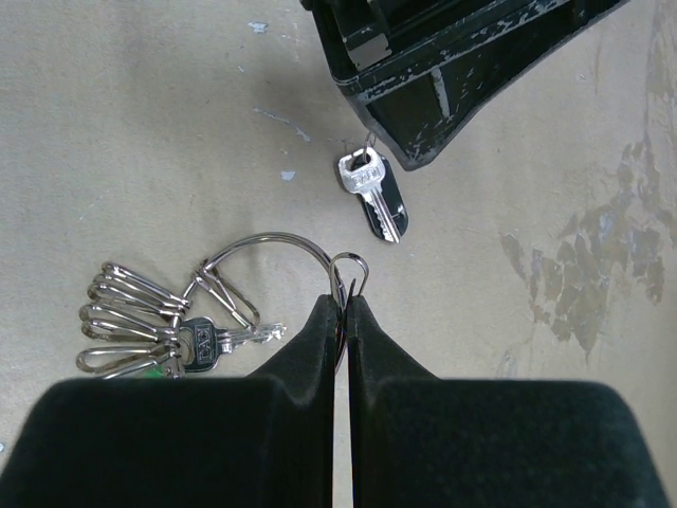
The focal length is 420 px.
**Estimate how far from the lens pixel (451, 88) is.
(1) 0.067m
(2) 0.135m**
2

**Would you say pixel (189, 32) is behind pixel (655, 233), depth-wise, from the camera's view?
(1) No
(2) Yes**
1

**Give me the range from the camera to pixel (578, 52).
(1) 0.087m
(2) 0.284m
(3) 0.513m
(4) 0.158m**
2

**For this image, determine the depth of pixel (317, 166).
(1) 0.211m
(2) 0.141m**
1

**How much distance separates the camera from pixel (141, 156)?
(1) 0.044m
(2) 0.089m
(3) 0.022m
(4) 0.179m**
4

**How far off is pixel (48, 65) from whoever took this picture?
(1) 0.064m
(2) 0.103m
(3) 0.165m
(4) 0.040m**
3

**What is the distance between pixel (655, 233) and pixel (189, 32), measured point to point?
(1) 2.166m
(2) 1.183m
(3) 0.646m
(4) 0.353m**
4

